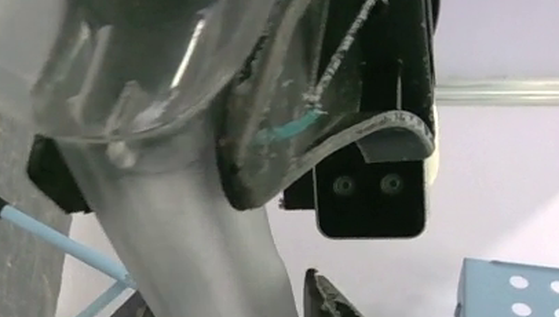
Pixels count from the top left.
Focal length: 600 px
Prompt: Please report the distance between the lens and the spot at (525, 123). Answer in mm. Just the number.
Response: 950

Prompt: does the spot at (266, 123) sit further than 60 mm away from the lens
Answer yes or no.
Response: Yes

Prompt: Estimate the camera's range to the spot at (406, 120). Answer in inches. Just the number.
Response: 6.2

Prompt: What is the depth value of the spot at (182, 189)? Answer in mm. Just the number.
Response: 89

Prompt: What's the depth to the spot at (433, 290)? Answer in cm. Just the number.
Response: 78.6

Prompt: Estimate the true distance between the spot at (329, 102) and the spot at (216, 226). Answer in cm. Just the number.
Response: 4.3

